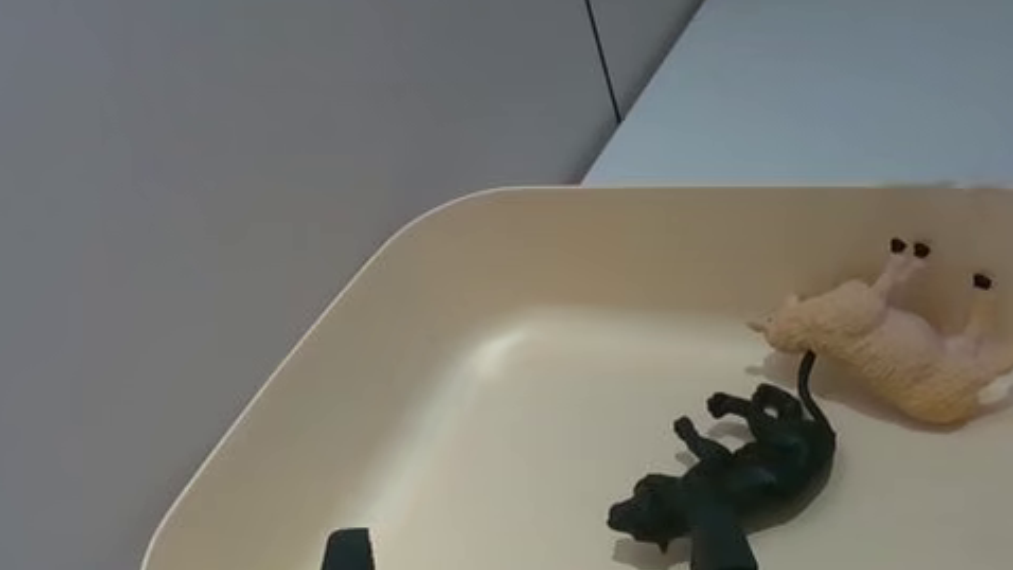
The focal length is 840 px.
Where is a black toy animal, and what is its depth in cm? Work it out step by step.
Pixel: (770, 475)
Opposite edges: (609, 515), (827, 422)
Size in pixels = √((827 - 609)² + (515 - 422)²) = 237 px
Physical size ≈ 8.8 cm
Depth = focal length · physical size / size in pixels = 840 · 8.8 / 237 = 31.2 cm
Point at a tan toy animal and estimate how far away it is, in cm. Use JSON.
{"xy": [925, 371], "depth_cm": 29.6}
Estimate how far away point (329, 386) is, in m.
0.348
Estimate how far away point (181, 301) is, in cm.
29.3
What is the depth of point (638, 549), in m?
0.316
